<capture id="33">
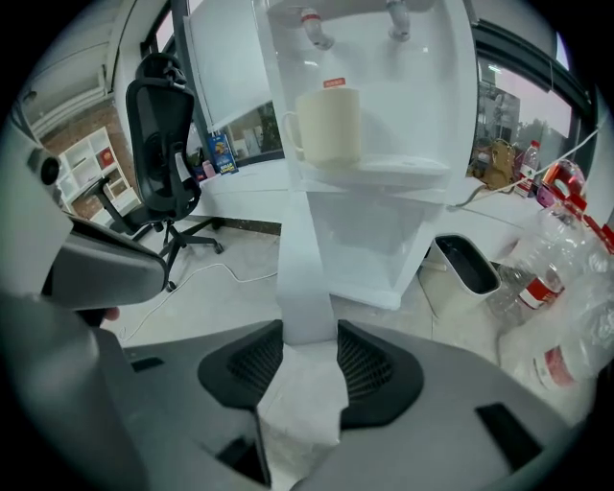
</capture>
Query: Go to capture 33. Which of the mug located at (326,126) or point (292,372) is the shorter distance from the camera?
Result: the mug located at (326,126)
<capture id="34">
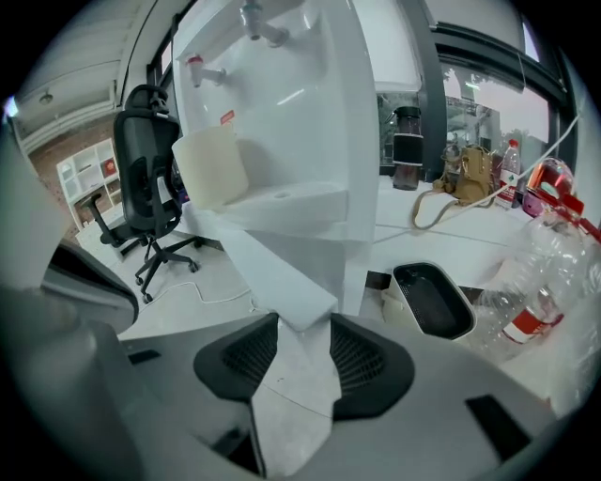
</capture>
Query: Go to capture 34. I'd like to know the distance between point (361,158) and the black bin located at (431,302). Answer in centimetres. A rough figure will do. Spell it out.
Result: forty-six centimetres
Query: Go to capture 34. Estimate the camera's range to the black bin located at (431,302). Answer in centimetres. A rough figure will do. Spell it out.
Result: thirty-one centimetres
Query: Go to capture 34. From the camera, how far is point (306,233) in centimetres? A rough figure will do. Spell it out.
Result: seventeen centimetres
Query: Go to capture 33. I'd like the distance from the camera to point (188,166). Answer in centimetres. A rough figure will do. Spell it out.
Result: sixty-three centimetres
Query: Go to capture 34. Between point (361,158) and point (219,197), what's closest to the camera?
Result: point (361,158)
